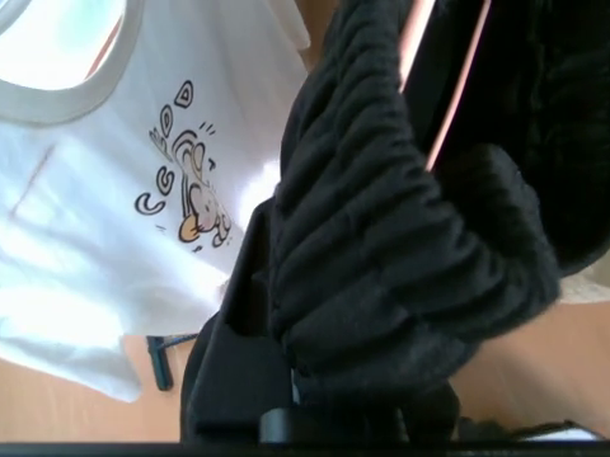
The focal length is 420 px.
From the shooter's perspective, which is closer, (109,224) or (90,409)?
(109,224)

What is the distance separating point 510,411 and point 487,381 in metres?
0.089

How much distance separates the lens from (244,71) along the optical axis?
539 millimetres

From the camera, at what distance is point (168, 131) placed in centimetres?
43.5

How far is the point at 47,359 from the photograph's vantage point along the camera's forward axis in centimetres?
36.2

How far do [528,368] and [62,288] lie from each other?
122.6 cm

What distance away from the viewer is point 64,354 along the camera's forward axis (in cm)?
38.4

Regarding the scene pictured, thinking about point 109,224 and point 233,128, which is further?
point 233,128

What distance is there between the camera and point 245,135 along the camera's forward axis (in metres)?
0.611

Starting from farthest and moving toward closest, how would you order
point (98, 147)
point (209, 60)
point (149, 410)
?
point (149, 410), point (209, 60), point (98, 147)

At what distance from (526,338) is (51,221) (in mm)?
1265

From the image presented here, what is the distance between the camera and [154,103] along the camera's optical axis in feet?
1.289

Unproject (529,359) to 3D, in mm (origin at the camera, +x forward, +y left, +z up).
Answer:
(1203, -617, -365)

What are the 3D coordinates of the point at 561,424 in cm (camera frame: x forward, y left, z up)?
(112.8, -65.8, -50.8)

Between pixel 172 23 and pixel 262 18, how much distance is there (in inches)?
6.19

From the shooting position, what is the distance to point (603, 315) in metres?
1.232

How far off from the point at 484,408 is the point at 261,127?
0.995 m

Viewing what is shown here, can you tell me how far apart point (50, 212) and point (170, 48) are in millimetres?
199

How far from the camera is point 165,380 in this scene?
120.0 cm

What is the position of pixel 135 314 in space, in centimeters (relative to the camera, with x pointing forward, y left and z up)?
(47.9, 20.3, -10.3)

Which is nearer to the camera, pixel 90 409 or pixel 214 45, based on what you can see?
pixel 214 45

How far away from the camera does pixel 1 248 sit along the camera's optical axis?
0.929 feet

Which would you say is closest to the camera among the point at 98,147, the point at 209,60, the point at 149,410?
the point at 98,147
